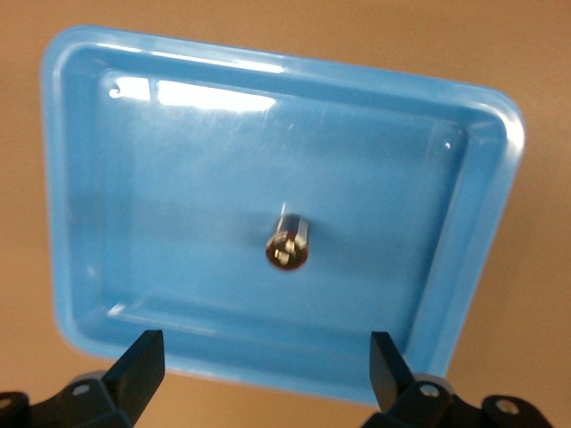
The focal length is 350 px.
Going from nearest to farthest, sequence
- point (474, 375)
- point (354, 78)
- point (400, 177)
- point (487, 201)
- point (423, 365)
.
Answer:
point (354, 78)
point (487, 201)
point (400, 177)
point (423, 365)
point (474, 375)

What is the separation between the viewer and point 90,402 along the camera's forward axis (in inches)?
3.85

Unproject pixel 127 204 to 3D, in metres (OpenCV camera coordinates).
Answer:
(-0.132, -0.008, 0.293)

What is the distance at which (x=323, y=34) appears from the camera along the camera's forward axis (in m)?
0.248

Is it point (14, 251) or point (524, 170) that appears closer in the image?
point (524, 170)

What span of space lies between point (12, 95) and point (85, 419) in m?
0.287

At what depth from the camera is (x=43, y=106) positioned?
0.246 meters

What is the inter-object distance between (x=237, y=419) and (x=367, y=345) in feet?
0.516

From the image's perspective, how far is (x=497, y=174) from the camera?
0.787 feet

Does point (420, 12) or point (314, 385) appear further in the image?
point (314, 385)

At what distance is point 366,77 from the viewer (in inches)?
8.89

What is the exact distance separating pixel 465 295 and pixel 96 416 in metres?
0.259

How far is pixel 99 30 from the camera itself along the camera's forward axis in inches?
8.99

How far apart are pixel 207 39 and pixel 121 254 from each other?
0.191m

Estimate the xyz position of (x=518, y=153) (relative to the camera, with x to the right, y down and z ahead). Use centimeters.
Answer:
(15.6, -4.1, 23.3)

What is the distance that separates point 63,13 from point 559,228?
0.412 metres

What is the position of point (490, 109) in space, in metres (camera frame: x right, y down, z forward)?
(0.133, -0.069, 0.227)

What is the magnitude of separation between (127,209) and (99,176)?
0.111 ft

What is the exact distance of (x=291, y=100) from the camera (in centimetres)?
26.1

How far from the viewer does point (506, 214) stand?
0.276 m

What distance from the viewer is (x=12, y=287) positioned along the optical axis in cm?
32.5

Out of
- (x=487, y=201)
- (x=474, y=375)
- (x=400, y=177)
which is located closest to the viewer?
(x=487, y=201)
